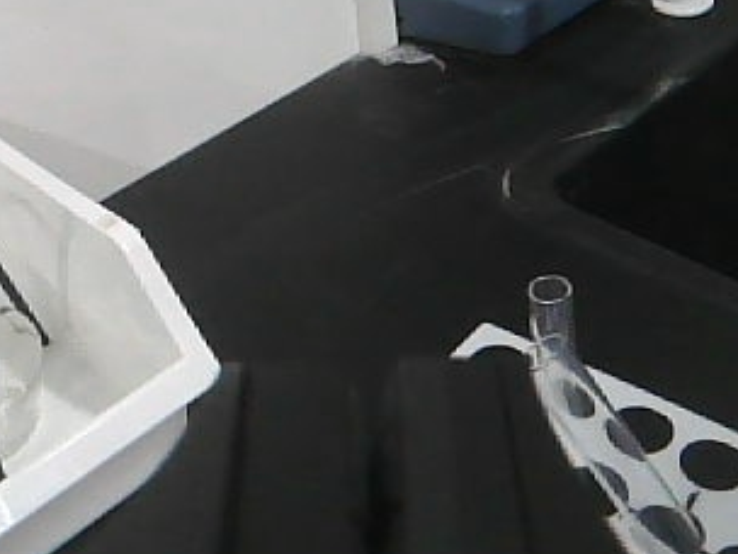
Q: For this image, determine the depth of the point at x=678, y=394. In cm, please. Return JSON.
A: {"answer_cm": 58.2}
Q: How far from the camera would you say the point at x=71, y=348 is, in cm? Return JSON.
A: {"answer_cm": 61.5}
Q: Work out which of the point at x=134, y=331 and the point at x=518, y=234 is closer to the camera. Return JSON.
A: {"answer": "point at x=134, y=331"}
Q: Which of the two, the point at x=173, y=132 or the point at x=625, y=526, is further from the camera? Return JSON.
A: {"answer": "point at x=173, y=132"}
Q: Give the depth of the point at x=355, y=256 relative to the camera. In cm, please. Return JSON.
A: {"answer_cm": 69.1}
